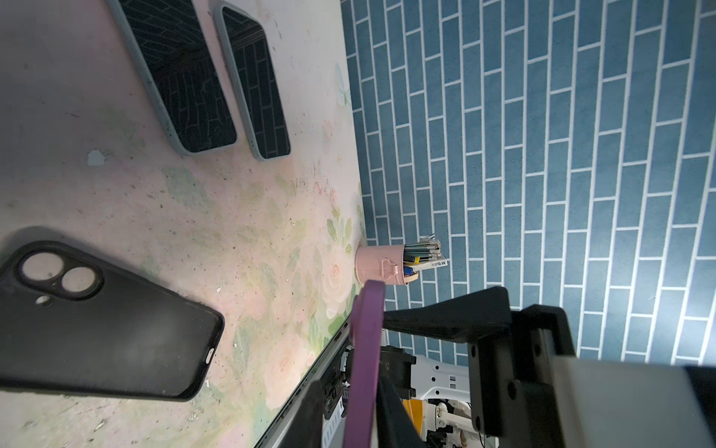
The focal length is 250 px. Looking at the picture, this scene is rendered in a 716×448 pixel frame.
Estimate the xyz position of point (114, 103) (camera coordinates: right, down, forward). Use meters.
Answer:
(-0.171, -0.097, 0.184)

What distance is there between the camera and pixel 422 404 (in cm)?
40.3

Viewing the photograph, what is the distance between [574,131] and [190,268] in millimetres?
719

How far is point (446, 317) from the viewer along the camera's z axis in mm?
136

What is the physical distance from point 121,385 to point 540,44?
2.611 ft

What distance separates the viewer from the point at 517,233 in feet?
1.997

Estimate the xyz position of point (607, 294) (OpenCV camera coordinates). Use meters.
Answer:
(0.588, 0.102, 0.568)

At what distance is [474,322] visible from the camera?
130 mm

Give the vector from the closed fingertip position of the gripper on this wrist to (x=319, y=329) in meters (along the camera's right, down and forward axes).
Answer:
(-0.050, 0.089, 0.350)

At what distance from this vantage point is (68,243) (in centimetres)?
16.1

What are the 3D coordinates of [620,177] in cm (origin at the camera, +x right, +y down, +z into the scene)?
(55.2, -12.8, 51.0)

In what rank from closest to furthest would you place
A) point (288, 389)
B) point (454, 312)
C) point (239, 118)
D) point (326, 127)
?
1. point (454, 312)
2. point (239, 118)
3. point (288, 389)
4. point (326, 127)

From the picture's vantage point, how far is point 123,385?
7.22 inches

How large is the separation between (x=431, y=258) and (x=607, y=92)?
44.5 cm

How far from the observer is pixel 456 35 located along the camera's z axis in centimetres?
55.8

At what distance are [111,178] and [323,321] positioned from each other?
13.84 inches

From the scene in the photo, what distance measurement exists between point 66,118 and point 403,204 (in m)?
0.634

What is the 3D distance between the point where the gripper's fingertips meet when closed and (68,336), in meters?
0.188

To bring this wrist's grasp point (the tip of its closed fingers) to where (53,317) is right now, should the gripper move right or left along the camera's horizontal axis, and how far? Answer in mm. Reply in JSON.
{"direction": "left", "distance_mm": 180}

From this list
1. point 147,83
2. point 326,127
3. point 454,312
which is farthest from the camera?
point 326,127

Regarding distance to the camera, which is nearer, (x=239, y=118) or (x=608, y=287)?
(x=239, y=118)

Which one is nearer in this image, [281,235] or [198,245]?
[198,245]

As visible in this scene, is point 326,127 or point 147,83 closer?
point 147,83

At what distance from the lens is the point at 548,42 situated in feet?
1.648

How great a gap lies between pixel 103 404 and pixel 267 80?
1.112 feet

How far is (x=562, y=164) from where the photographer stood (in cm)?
54.0

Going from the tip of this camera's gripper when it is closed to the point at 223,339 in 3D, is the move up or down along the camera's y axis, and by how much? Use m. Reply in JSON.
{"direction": "down", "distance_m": 0.041}
